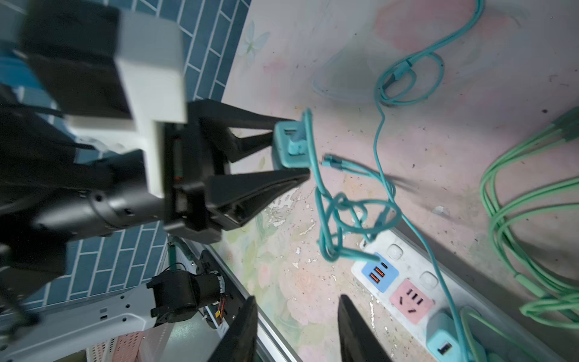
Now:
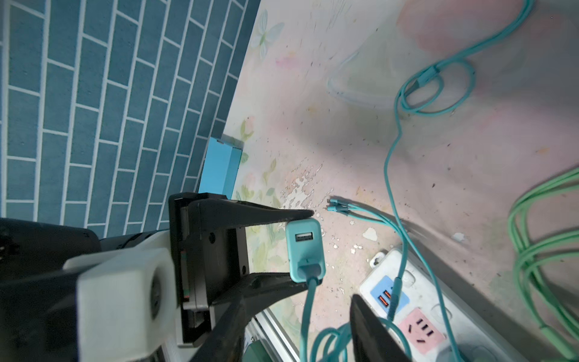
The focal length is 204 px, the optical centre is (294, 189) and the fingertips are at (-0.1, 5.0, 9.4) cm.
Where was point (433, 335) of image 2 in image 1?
[423, 302]
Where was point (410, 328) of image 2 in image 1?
[401, 300]
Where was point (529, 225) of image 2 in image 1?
[498, 191]
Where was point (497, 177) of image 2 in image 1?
[467, 152]
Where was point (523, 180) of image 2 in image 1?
[489, 153]
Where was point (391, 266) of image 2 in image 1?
[380, 242]
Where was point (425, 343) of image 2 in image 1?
[415, 312]
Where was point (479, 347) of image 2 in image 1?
[465, 306]
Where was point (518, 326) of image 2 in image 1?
[497, 286]
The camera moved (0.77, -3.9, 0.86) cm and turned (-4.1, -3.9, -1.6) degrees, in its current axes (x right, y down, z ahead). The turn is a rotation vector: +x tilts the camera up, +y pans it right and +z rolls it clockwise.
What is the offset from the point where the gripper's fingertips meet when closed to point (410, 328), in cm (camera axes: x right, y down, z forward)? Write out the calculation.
Match in image 1: (401, 300)
Lens distortion: small
Without the rotation = (401, 300) rotated by (4.1, 3.9, 1.6) degrees = (412, 289)
Parallax in y = 289 - 328 = -39 px
Pixels from centre = 289 - 189 = 100 px
Depth = (focal length * move down - pixels from centre * move ahead) / parallax = (204 * (-3.9) - 100 * 0.86) / (-39) = (-795.6 - 86) / (-39) = -881.6 / (-39) = 22.6 cm
Right of the camera ≈ 12.9 cm
Down from the camera ≈ 14.4 cm
Offset = (right, down, depth) - fingertips = (12.9, 14.4, 22.6) - (-0.1, 5.0, 9.4) = (13.0, 9.4, 13.2) cm
Between the fingers? no
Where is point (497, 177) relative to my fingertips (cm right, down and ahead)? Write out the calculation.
Match in image 1: (467, 152)
Lens distortion: small, but non-square pixels can throw off triangulation
Depth by eye ≈ 21.6 cm
Right of the camera = (x - centre x) * depth / focal length = (497 - 294) * 21.6 / 204 = 21.5 cm
Down from the camera = (y - centre y) * depth / focal length = (177 - 189) * 21.6 / 204 = -1.3 cm
Offset = (right, down, depth) - fingertips = (21.5, -1.3, 21.6) - (-0.1, 5.0, 9.4) = (21.6, -6.3, 12.2) cm
Between the fingers? no
